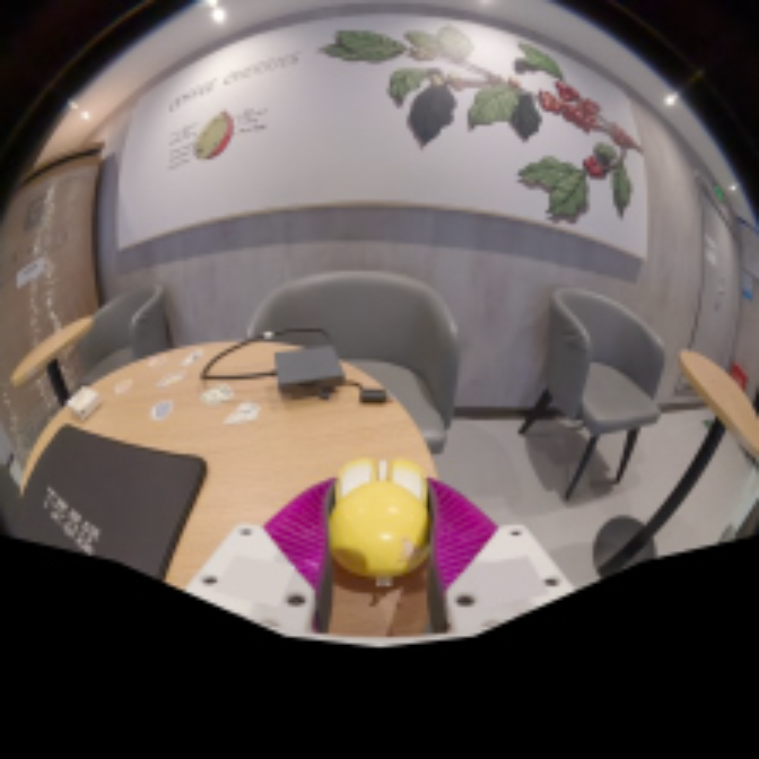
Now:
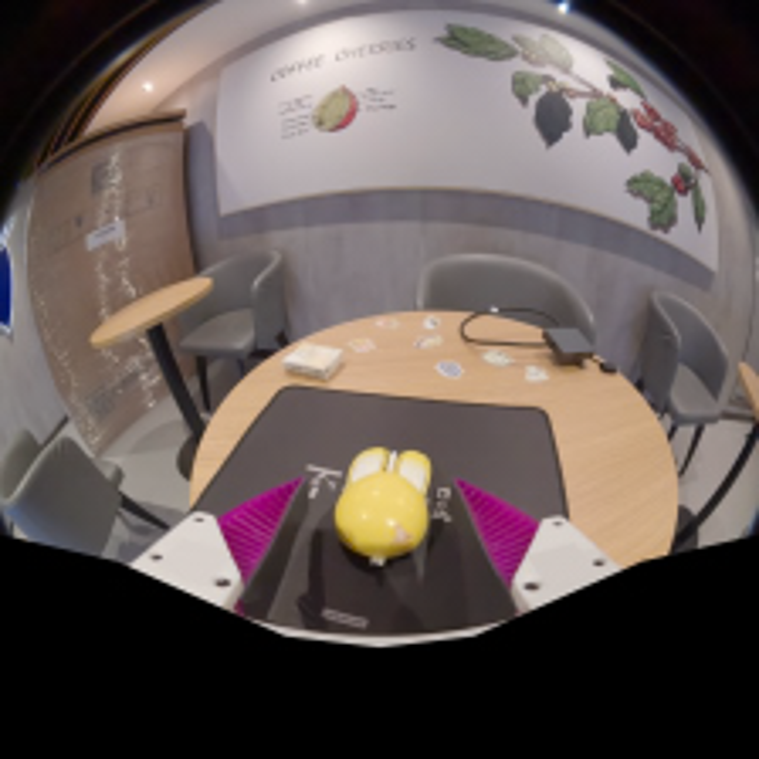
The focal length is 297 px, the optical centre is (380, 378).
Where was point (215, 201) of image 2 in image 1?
[115, 236]
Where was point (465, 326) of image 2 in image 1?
[221, 359]
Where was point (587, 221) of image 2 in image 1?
[470, 222]
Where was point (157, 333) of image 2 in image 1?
[55, 373]
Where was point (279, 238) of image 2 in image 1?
[163, 271]
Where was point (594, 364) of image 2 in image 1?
[356, 392]
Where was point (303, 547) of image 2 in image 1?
out of view
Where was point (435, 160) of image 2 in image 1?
[299, 178]
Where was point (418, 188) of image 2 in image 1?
[282, 208]
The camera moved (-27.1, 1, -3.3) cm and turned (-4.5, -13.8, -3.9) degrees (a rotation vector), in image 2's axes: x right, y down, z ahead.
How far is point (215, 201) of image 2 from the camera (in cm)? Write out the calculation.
Same point in image 1: (115, 236)
Lens distortion: too large to triangulate
Depth by eye: about 135.8 cm
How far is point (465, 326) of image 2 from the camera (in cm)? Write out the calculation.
Same point in image 1: (221, 359)
Lens distortion: too large to triangulate
Depth by eye: about 47.0 cm
